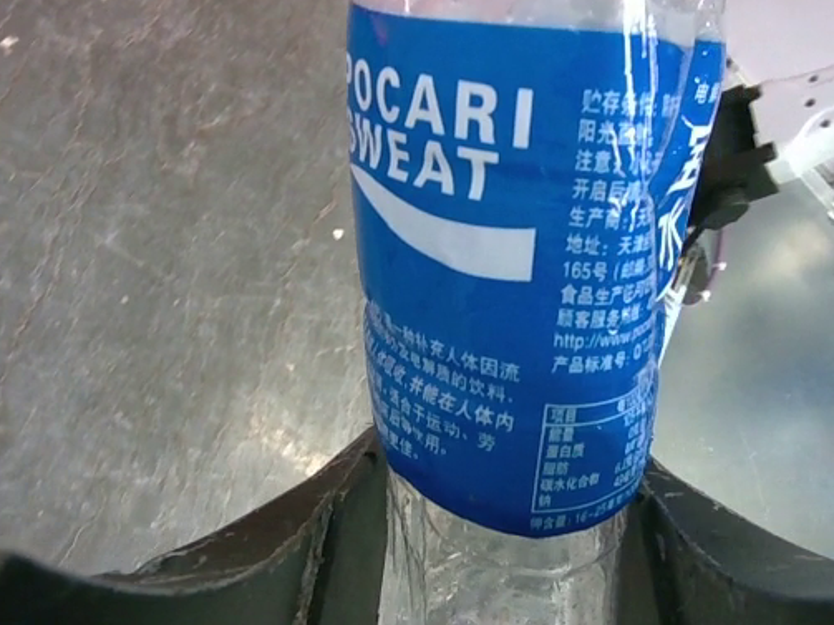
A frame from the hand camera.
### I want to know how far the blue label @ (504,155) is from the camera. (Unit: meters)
The blue label @ (504,155) lies at roughly 0.072 meters from the camera.

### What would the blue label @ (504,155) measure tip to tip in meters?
The estimate for the length of the blue label @ (504,155) is 0.065 meters.

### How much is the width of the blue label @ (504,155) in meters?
From the image, the width of the blue label @ (504,155) is estimated at 0.040 meters.

